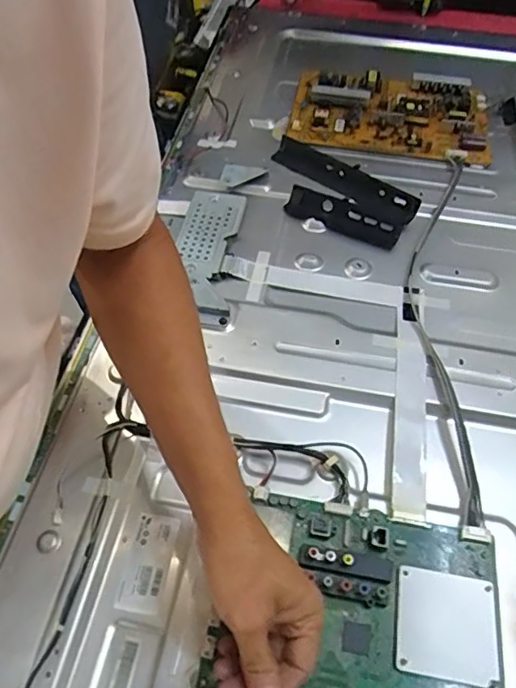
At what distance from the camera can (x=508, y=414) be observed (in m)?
0.527

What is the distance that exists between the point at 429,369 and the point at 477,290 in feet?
0.442

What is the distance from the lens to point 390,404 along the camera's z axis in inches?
20.86

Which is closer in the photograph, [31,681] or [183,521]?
[31,681]

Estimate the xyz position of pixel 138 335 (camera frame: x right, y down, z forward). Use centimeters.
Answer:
(-8.5, -0.6, 38.3)

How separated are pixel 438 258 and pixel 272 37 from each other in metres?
0.549

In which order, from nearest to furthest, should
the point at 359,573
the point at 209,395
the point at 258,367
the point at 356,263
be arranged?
the point at 209,395, the point at 359,573, the point at 258,367, the point at 356,263

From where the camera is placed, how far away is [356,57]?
0.862m

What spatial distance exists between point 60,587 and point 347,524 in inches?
9.39

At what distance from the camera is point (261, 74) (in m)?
0.883

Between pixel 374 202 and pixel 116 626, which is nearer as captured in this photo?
pixel 116 626

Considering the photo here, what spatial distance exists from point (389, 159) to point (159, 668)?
65.0cm

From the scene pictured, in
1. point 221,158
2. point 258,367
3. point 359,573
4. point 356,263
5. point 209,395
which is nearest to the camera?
point 209,395

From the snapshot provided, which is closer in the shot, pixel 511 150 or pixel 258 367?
pixel 258 367

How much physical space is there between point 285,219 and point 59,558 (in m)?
0.456

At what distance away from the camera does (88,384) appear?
0.535 m

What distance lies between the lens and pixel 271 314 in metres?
0.588

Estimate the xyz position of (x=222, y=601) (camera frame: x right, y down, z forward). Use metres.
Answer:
(-0.022, 0.163, 0.339)

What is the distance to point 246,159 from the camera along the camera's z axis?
0.724 meters

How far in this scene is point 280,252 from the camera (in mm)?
648

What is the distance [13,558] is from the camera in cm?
44.2

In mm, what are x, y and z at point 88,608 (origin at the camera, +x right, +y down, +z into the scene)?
(-133, 208, 422)

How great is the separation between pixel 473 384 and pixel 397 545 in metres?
0.187
